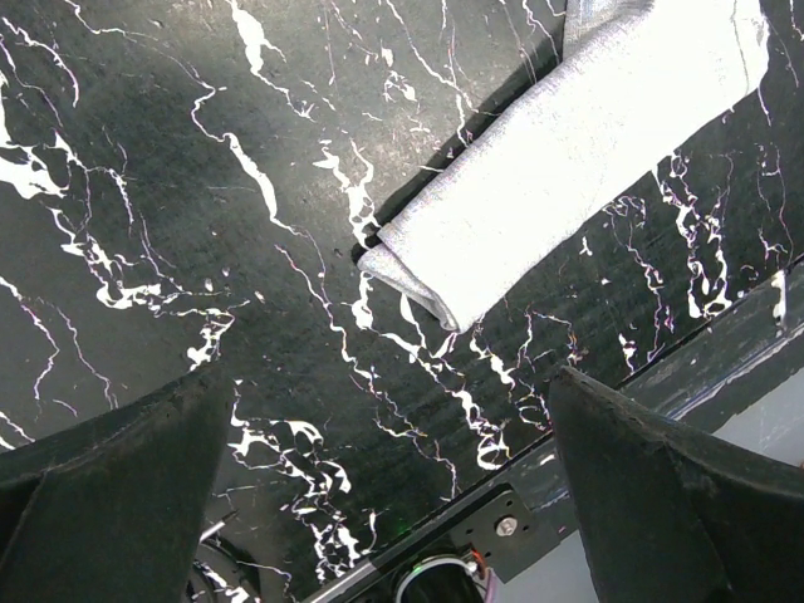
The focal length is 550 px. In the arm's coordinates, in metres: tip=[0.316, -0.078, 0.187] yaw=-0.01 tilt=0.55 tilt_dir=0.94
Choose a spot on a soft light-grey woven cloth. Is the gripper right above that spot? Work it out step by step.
Soft light-grey woven cloth: pixel (667, 57)
Going straight down, the gripper lands at: (286, 214)
Error right in the picture ≈ 0.218 m
Error up in the picture ≈ 0.079 m
Picture right, in the arm's axes = (cos(yaw), sin(yaw)) = (cos(-0.01), sin(-0.01)) = (1.000, -0.010)
Picture up, in the arm's axes = (-sin(yaw), cos(yaw)) = (0.010, 1.000)
Move = error right × picture right + error up × picture up = 0.218 × (1.000, -0.010) + 0.079 × (0.010, 1.000) = (0.219, 0.077) m
Goal = tip + move = (0.316, -0.078) + (0.219, 0.077) = (0.535, -0.001) m
Length of the move = √(0.219² + 0.077²) = 0.232 m
Lined up (within 0.02 m)? 0.232 ≥ 0.02, so no
